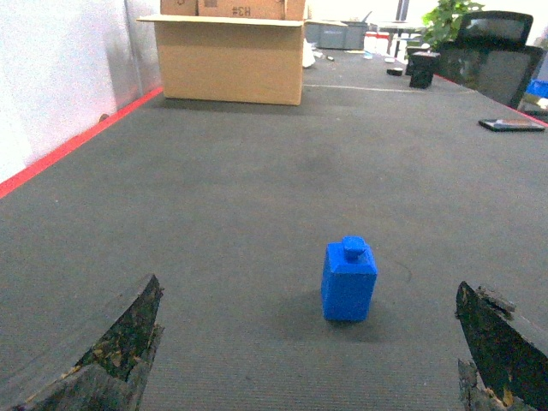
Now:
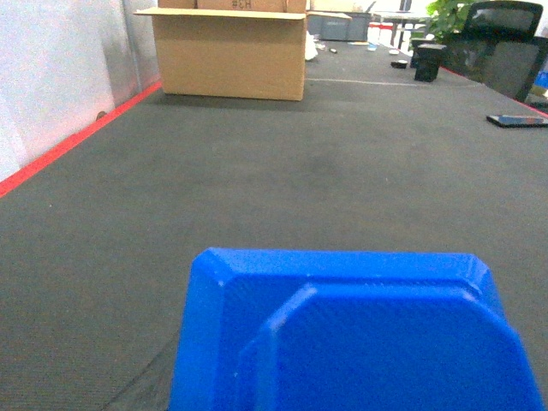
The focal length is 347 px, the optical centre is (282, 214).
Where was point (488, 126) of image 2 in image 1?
[480, 130]
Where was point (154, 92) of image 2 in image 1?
[155, 97]
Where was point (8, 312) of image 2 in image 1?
[18, 298]
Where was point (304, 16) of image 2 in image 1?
[302, 24]
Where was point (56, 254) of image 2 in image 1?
[62, 245]
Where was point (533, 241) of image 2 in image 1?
[521, 235]
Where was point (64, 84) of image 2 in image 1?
[69, 87]
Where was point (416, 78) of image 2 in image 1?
[411, 85]
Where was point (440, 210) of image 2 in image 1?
[432, 206]
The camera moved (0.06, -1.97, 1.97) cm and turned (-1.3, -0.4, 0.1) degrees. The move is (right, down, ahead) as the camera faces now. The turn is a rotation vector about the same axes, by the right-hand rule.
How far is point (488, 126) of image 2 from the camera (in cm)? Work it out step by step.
Match in image 1: (480, 130)
Lens distortion: small
With the camera's turn undone = (480, 130) rotated by (1.3, 0.4, -0.1) degrees = (484, 121)
Parallax in y = 121 - 126 = -5 px, too small to triangulate
Estimated depth ≈ 97.7 cm
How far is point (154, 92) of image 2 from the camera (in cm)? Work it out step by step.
Match in image 1: (155, 97)
Lens distortion: small
With the camera's turn undone = (155, 97) rotated by (1.3, 0.4, -0.1) degrees = (157, 89)
Parallax in x = 157 - 154 = 3 px, too small to triangulate
Estimated depth ≈ 115.8 cm
